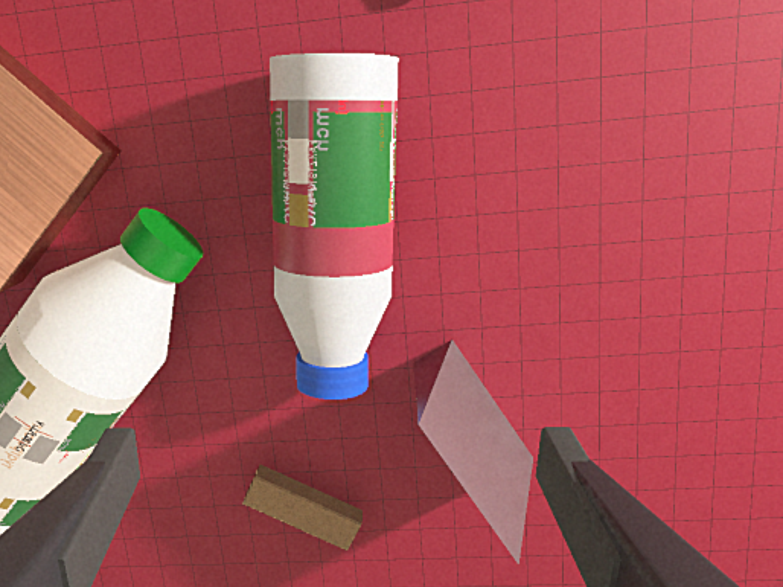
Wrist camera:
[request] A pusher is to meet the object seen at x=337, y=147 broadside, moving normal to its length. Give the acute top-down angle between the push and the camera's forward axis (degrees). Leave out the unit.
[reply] 88
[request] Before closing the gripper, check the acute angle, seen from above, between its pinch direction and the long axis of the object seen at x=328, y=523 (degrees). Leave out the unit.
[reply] 25
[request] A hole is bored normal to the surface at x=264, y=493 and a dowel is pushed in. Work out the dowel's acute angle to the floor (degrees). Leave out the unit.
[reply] 90
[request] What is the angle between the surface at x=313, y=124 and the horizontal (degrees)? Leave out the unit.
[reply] 13
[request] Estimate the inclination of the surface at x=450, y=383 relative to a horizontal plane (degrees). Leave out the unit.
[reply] 72
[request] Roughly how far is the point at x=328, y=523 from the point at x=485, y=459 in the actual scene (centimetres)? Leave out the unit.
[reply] 9
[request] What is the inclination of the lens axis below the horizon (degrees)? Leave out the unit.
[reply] 75
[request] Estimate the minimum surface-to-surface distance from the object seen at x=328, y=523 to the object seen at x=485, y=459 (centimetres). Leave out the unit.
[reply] 6
